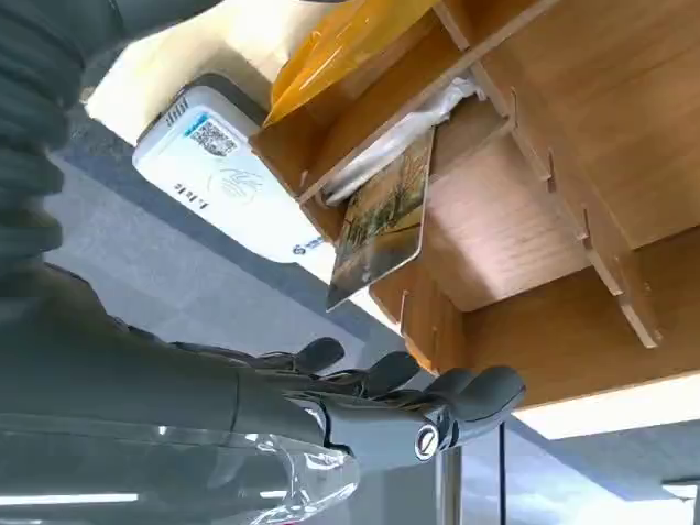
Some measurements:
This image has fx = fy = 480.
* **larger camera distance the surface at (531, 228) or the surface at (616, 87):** surface at (531, 228)
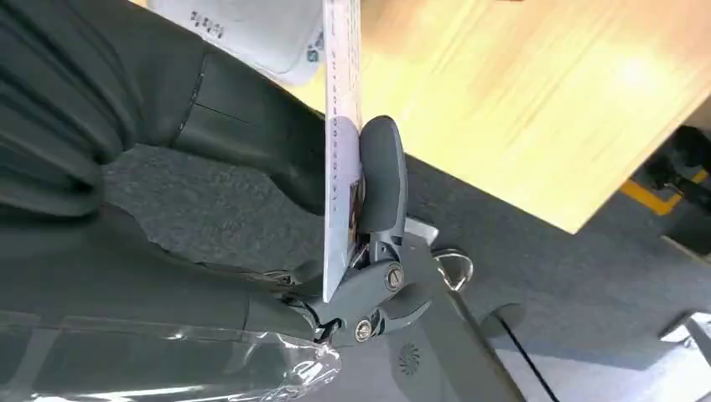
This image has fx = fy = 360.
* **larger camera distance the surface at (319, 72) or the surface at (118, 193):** surface at (118, 193)
